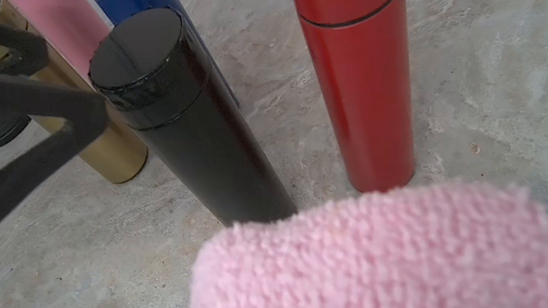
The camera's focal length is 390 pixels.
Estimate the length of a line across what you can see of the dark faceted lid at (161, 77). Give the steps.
True size: about 6.7 cm
Endpoints: (115, 26), (188, 106)
Size in the image = sqrt((188 - 115)^2 + (106 - 26)^2) = 108 px
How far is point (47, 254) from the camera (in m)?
0.487
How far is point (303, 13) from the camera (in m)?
0.230
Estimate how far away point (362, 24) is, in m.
0.218
